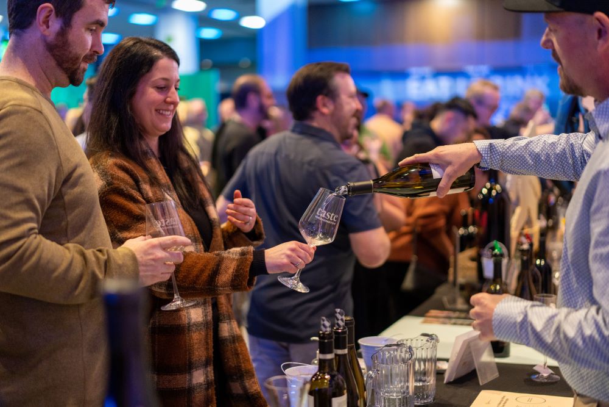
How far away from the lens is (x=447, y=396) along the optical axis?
175 centimetres

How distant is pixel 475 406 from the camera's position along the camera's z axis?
1.65 metres

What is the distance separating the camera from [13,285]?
4.41 feet

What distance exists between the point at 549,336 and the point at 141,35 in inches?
60.3

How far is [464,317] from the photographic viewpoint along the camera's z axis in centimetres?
275

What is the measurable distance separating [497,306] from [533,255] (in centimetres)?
149

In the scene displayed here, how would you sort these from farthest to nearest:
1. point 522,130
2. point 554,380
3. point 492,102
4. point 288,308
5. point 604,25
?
point 492,102, point 522,130, point 288,308, point 554,380, point 604,25

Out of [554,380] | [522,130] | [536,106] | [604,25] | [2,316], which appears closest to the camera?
[604,25]

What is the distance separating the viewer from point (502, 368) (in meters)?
2.03

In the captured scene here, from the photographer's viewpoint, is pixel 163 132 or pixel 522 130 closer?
pixel 163 132

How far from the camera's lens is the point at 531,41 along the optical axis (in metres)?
11.6

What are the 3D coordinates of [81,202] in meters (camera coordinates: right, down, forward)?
(-0.50, 0.00, 1.47)

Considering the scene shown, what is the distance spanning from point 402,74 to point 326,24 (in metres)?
1.84

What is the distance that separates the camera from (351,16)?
1301 cm

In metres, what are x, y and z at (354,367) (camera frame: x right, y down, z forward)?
(0.12, 0.39, 1.57)

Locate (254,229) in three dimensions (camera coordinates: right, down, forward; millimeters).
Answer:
(-169, 89, 2238)

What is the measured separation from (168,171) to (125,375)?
1.46 meters

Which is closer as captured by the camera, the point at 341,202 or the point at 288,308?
the point at 341,202

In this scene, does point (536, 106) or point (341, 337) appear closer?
point (341, 337)

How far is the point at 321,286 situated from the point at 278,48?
9.81 metres

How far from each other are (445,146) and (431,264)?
261cm

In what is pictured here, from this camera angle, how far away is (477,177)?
146 inches

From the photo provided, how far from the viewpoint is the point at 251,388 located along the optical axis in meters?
1.95
